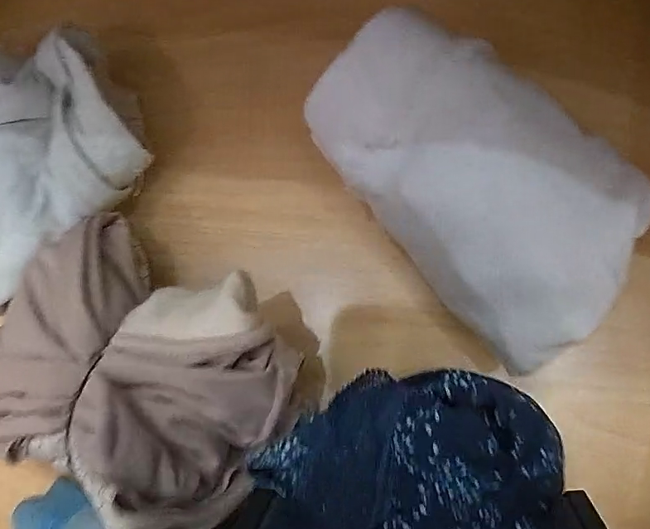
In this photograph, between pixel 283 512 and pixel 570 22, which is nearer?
pixel 283 512

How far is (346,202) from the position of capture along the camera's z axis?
16.7 centimetres

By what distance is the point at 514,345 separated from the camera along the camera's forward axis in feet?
0.419

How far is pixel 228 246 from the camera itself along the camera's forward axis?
17.0 centimetres

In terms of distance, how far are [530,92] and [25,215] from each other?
0.153 metres

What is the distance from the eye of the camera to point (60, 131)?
5.66 inches

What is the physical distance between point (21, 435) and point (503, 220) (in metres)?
0.151

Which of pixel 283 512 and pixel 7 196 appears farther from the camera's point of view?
pixel 7 196

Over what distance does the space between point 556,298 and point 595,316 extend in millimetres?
15

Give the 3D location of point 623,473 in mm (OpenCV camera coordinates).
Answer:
(104, 71, 145)

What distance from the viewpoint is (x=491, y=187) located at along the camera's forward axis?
0.115m

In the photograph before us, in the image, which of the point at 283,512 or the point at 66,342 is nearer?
the point at 283,512

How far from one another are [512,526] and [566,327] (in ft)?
0.179

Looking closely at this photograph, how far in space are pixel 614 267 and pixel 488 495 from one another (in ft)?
0.228

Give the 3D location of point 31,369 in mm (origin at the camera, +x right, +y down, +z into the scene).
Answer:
(-90, 26, 134)

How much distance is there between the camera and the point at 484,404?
109 millimetres

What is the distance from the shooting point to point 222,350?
0.415 ft

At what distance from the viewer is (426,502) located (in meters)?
0.103

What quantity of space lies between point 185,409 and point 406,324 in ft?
0.242

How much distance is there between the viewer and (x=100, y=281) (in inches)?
5.60

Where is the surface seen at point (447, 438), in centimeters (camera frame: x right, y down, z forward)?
(2.7, 3.8, 10.6)
